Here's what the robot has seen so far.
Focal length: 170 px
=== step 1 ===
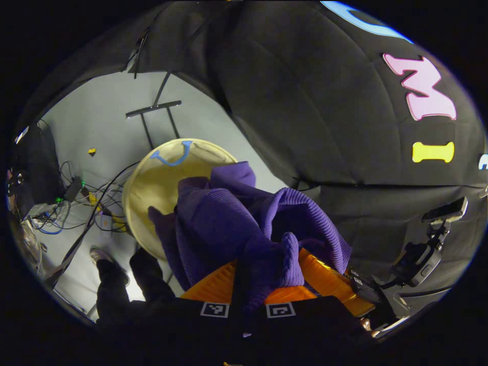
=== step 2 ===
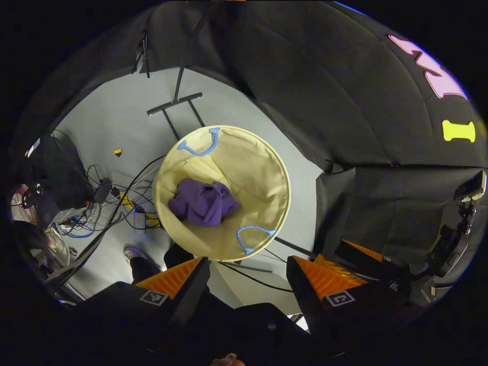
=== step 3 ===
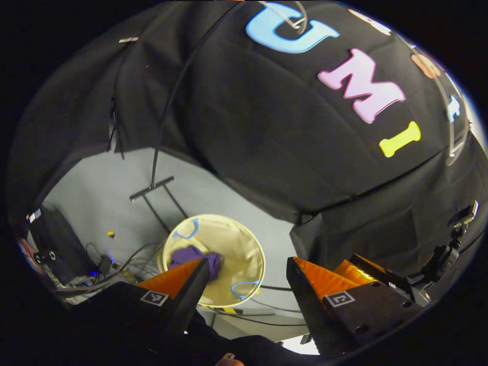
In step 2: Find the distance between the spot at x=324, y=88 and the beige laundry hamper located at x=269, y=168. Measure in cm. 51.1 cm
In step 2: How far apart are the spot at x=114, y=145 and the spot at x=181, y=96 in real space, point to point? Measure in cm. 46.3 cm
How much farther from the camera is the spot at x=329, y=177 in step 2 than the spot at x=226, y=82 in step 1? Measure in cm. 33.8 cm
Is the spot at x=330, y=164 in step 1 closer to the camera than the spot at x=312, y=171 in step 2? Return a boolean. true
